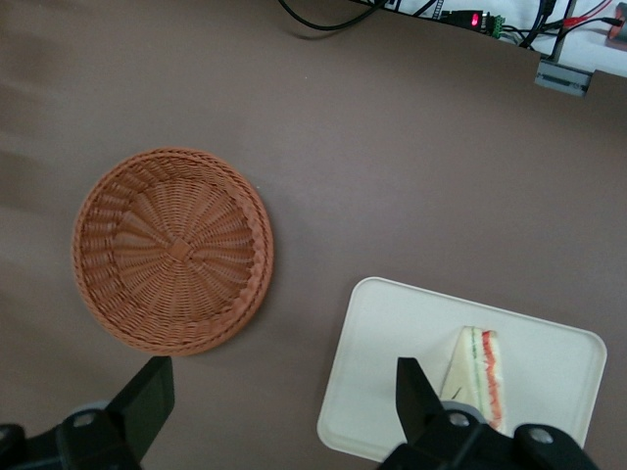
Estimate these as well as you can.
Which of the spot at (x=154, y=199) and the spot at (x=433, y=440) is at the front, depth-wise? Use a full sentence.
Checking the spot at (x=154, y=199) against the spot at (x=433, y=440), the one with less depth is the spot at (x=433, y=440).
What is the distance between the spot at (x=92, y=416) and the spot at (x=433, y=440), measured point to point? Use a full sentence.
The estimated distance from the spot at (x=433, y=440) to the spot at (x=92, y=416) is 93 mm.
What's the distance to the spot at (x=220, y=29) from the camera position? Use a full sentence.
From the viewpoint of this photo, the spot at (x=220, y=29) is 588 mm away.
